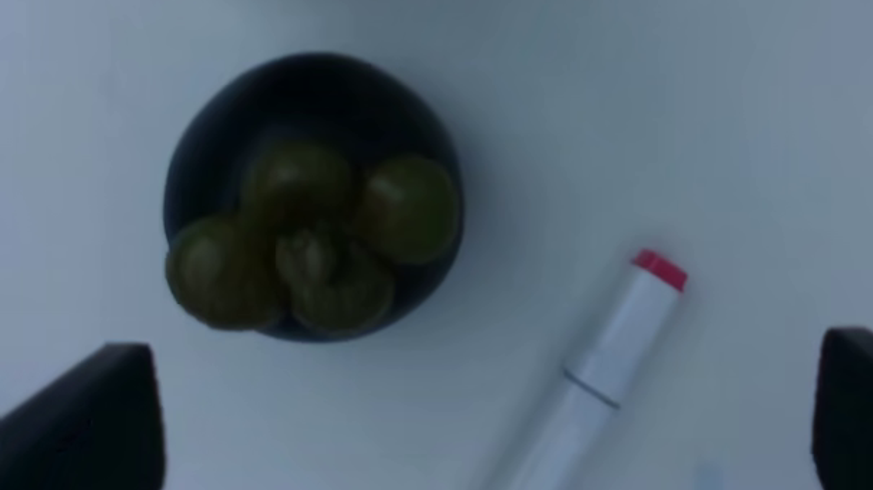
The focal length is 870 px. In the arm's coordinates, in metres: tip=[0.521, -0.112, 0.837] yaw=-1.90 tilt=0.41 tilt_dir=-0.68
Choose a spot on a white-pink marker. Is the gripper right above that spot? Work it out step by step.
White-pink marker: pixel (606, 372)
Going straight down, the gripper lands at: (429, 287)
Offset right in the picture ≈ 0.052 m
Offset up in the picture ≈ -0.029 m
Picture right, in the arm's axes = (cos(yaw), sin(yaw)) = (cos(-1.90), sin(-1.90)) = (-0.323, -0.946)
Picture up, in the arm's axes = (-sin(yaw), cos(yaw)) = (0.946, -0.323)
Move = offset right · picture right + offset up · picture up = 0.052 · (-0.323, -0.946) + (-0.029) · (0.946, -0.323) = (-0.044, -0.040) m
Target = tip + move = (0.521, -0.112) + (-0.044, -0.040) = (0.477, -0.152) m
Length of the move = √((-0.044)² + (-0.040)²) = 0.059 m
Lined up (within 0.02 m)? 0.059 ≥ 0.02, so no
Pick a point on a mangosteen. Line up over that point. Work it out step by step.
Mangosteen: pixel (310, 199)
Going straight down, the gripper lands at: (429, 287)
Offset right in the picture ≈ -0.027 m
Offset up in the picture ≈ 0.023 m
Picture right, in the arm's axes = (cos(yaw), sin(yaw)) = (cos(-1.90), sin(-1.90)) = (-0.323, -0.946)
Picture up, in the arm's axes = (-sin(yaw), cos(yaw)) = (0.946, -0.323)
Move = offset right · picture right + offset up · picture up = -0.027 · (-0.323, -0.946) + 0.023 · (0.946, -0.323) = (0.030, 0.018) m
Target = tip + move = (0.521, -0.112) + (0.030, 0.018) = (0.551, -0.094) m
Length of the move = √(0.030² + 0.018²) = 0.035 m
Already lined up (within 0.02 m)? 0.035 ≥ 0.02, so no
